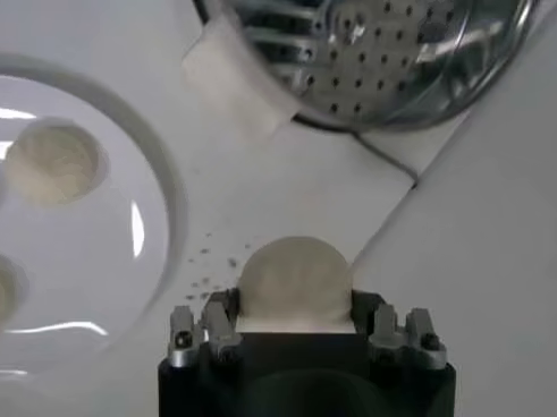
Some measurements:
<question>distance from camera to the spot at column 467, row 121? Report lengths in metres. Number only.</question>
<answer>0.617</answer>
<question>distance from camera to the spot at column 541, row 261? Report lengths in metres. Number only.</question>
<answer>0.567</answer>
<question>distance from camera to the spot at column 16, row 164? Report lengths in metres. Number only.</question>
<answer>0.394</answer>
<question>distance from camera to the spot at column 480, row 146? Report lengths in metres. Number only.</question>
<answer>0.578</answer>
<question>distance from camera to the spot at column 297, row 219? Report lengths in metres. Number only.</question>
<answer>0.538</answer>
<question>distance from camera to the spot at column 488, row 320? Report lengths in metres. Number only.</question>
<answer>0.565</answer>
